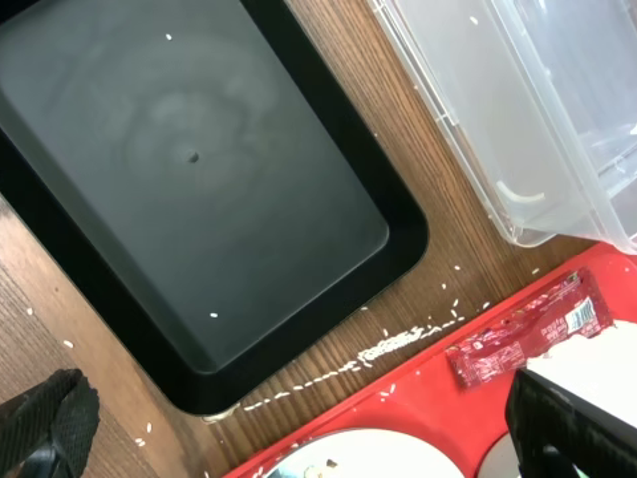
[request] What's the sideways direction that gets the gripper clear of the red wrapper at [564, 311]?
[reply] Left.
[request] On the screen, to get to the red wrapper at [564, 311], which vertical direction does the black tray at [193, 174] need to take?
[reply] Down.
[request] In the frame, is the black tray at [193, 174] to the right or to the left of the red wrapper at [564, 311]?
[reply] Left.
